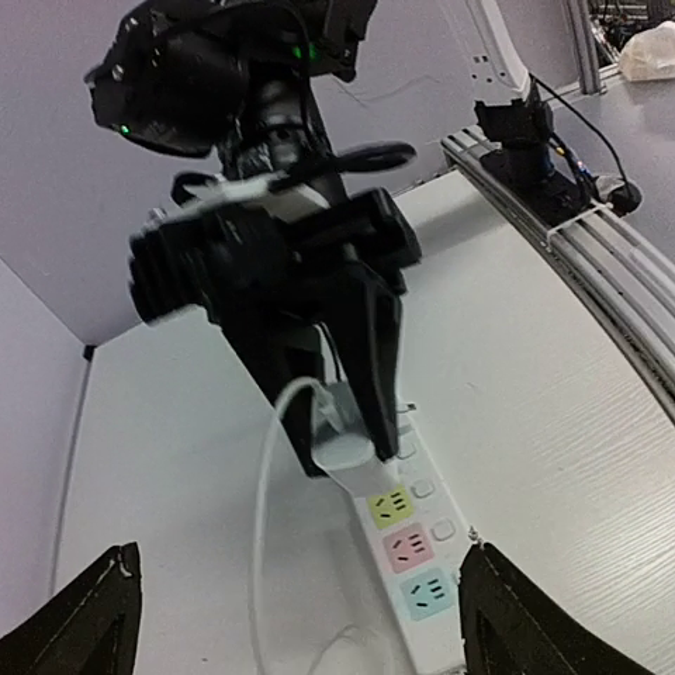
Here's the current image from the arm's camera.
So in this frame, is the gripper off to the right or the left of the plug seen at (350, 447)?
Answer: left
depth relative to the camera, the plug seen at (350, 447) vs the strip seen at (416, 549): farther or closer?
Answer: closer
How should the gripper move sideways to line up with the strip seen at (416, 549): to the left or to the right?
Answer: right
